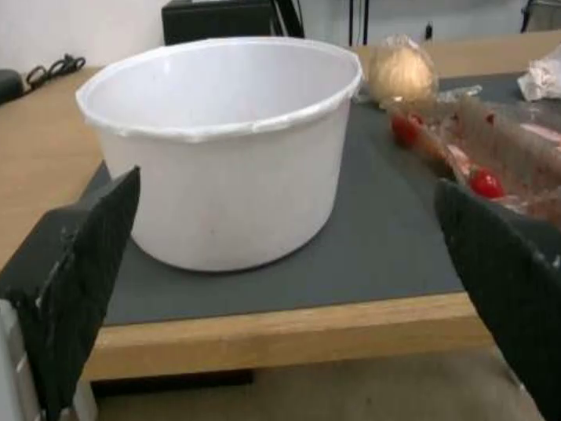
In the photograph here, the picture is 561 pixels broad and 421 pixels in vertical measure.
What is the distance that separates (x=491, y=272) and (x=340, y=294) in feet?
0.59

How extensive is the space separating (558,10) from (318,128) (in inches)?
86.54

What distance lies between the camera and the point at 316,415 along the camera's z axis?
118.1 centimetres

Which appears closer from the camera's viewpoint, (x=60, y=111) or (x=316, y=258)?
(x=316, y=258)

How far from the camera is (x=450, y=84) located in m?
0.57

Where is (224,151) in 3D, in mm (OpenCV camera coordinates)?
(-35, -28, 235)

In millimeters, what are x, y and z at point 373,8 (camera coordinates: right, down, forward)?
(693, -1136, 2870)

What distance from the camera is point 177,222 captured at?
0.856 ft

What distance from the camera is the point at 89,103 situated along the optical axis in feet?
0.94

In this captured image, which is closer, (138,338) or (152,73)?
(138,338)

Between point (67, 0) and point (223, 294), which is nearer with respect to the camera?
point (223, 294)

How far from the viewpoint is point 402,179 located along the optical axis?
38.6cm

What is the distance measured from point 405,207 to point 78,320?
1.004ft

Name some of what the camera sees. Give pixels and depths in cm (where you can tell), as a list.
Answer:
- clear hinged tray (507,151)
- crumpled tissue (552,71): 52.1 cm
- white bowl (224,143): 23.3 cm

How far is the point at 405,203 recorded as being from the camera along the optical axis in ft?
1.17

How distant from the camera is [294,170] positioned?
264 mm

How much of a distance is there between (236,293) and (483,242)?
0.649 ft

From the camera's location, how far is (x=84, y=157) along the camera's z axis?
448 millimetres
